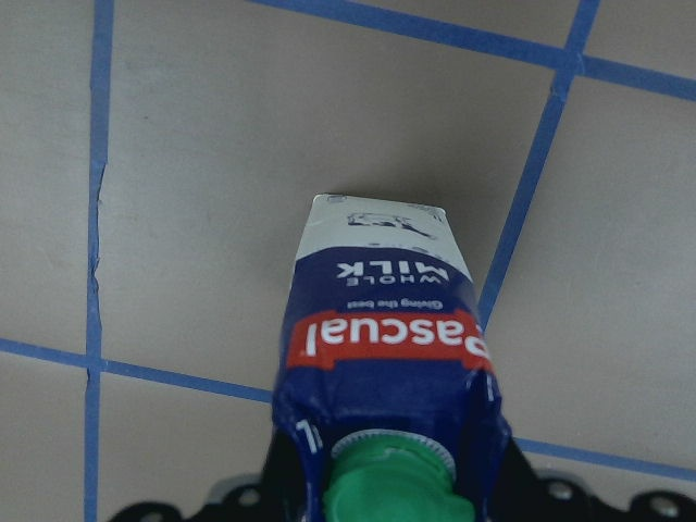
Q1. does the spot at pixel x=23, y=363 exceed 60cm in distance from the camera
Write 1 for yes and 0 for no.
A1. 0

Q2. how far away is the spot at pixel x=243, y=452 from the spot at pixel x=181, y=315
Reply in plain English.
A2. I'd say 11cm.

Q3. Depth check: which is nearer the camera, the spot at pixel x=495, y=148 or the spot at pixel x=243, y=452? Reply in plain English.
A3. The closer one is the spot at pixel x=495, y=148.

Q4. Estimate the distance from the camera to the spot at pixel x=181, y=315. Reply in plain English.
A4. 32cm.

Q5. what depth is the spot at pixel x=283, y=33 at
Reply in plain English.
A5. That's 26cm.

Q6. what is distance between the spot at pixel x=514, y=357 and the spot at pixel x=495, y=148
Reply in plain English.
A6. The distance is about 13cm.

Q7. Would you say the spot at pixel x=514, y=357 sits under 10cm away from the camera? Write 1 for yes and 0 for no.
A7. 0

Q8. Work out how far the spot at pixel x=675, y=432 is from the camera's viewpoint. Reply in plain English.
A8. Roughly 34cm.

